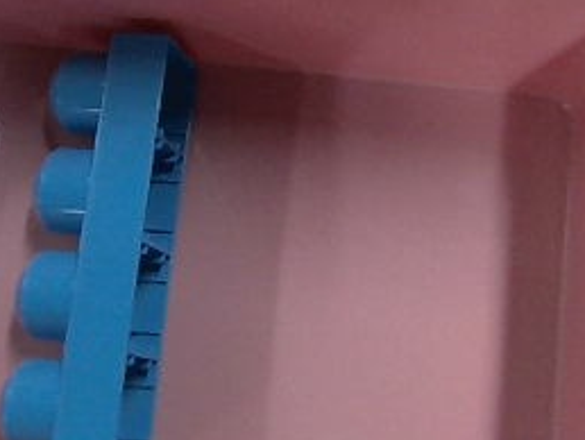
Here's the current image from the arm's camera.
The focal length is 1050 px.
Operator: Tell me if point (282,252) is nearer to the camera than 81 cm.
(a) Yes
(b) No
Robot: (a) Yes
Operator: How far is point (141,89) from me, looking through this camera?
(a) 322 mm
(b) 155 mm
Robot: (a) 322 mm
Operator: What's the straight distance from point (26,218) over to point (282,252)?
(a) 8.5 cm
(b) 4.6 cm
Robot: (a) 8.5 cm
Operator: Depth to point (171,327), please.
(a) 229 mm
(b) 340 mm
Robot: (b) 340 mm
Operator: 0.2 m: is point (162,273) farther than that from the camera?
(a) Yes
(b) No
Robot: (a) Yes
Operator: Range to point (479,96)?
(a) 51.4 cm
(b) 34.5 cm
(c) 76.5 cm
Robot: (b) 34.5 cm
